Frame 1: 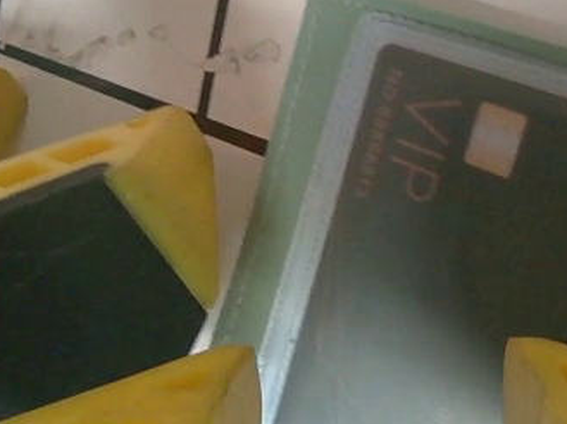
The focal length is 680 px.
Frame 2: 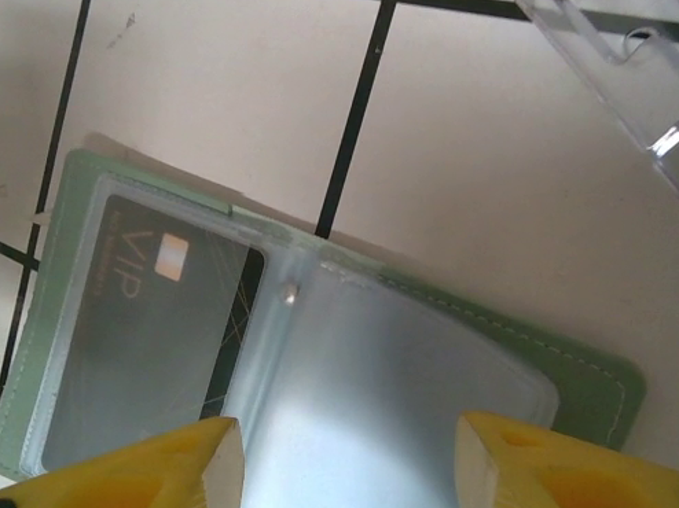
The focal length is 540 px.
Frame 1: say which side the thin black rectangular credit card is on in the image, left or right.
right
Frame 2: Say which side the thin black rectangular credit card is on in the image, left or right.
left
